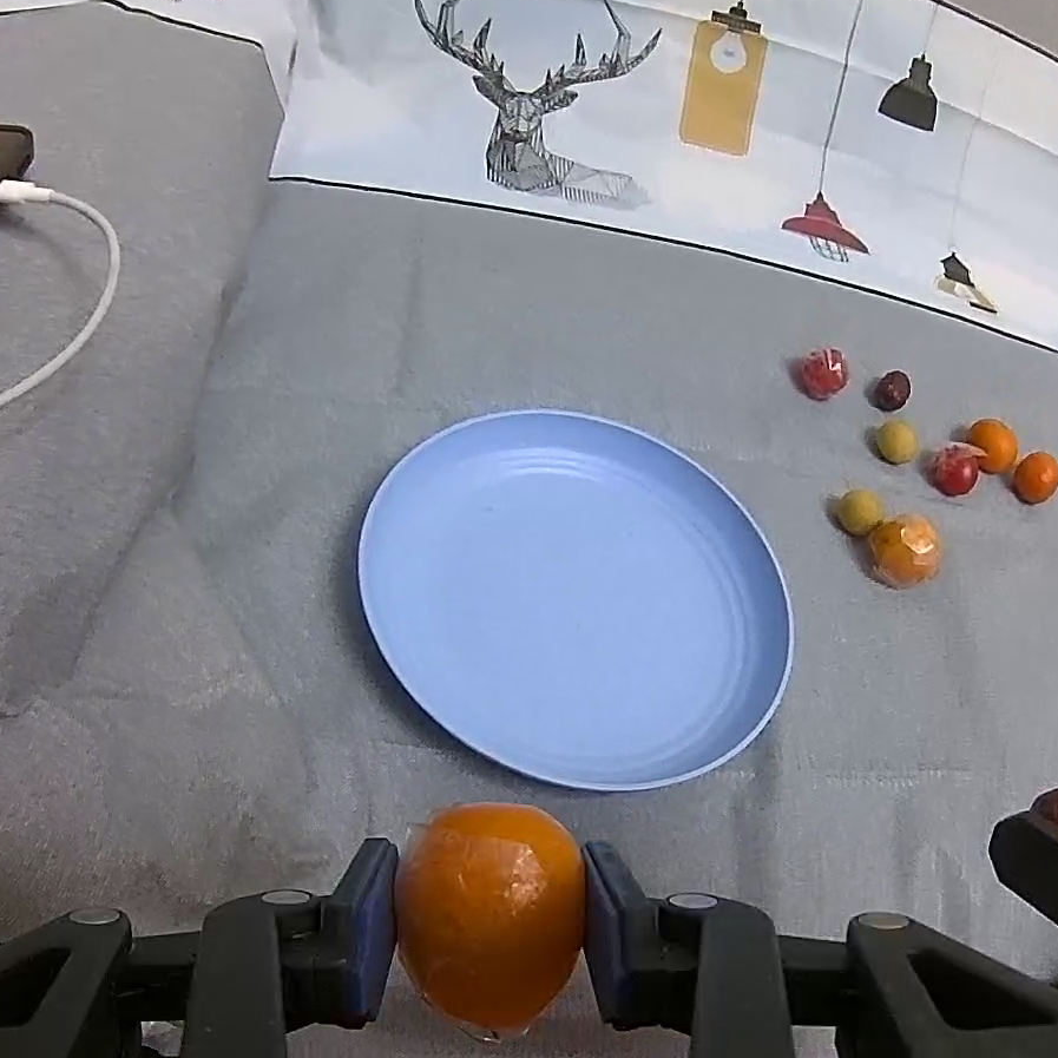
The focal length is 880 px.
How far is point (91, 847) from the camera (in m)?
0.230
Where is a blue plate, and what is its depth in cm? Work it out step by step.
Position in the image: (579, 592)
Edge pixels: (371, 499), (779, 703)
Span in the image = √((779 − 371)² + (703 − 499)²) = 456 px
Physical span ≈ 20.2 cm
Depth = focal length × physical span ÷ span in the image = 880 × 20.2 ÷ 456 = 39.0 cm
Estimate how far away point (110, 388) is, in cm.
28.2
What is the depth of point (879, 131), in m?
0.599
